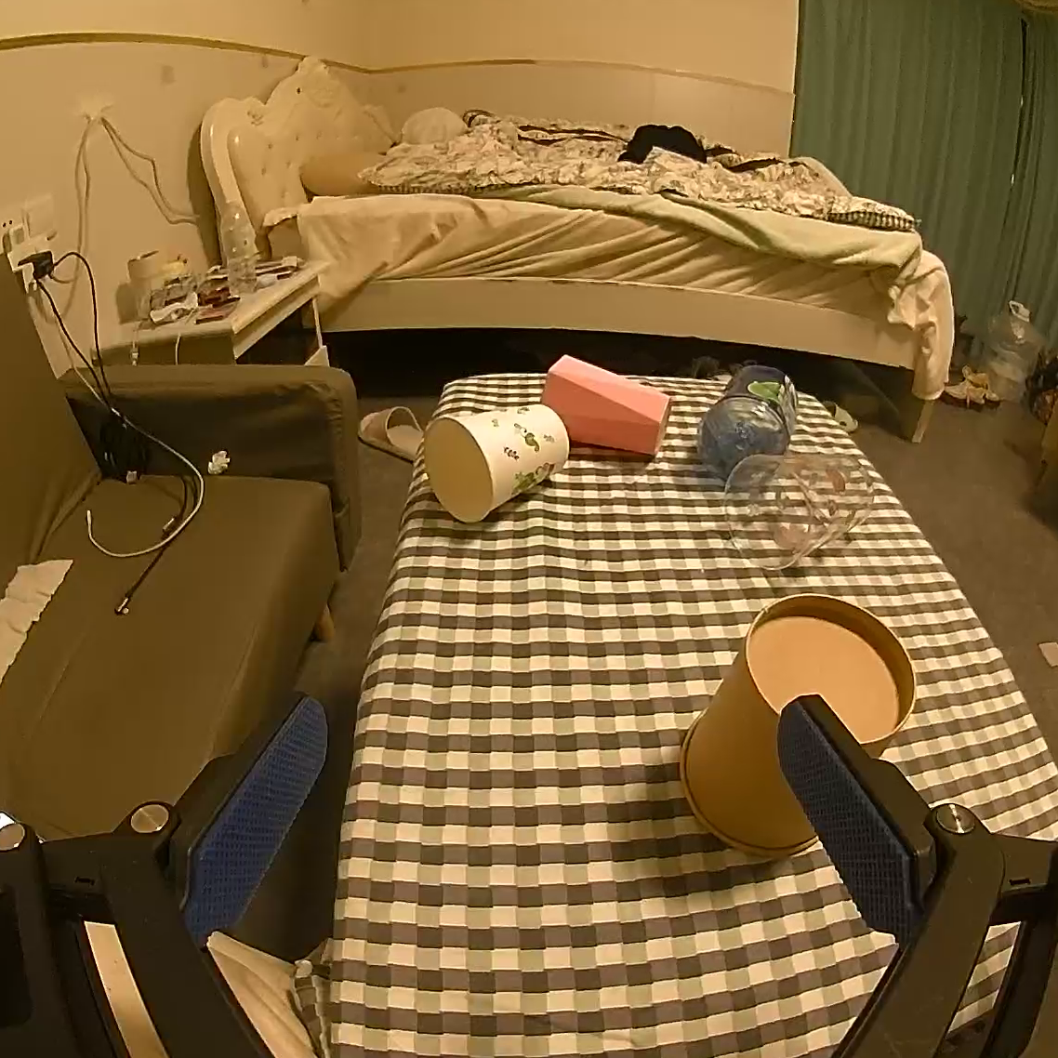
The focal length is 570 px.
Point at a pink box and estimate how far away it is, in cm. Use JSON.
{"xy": [605, 411], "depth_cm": 42.6}
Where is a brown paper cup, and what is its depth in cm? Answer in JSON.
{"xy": [806, 641], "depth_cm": 21.0}
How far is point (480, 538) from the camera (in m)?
0.37
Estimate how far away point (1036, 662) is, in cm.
88.9
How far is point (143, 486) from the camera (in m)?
0.74
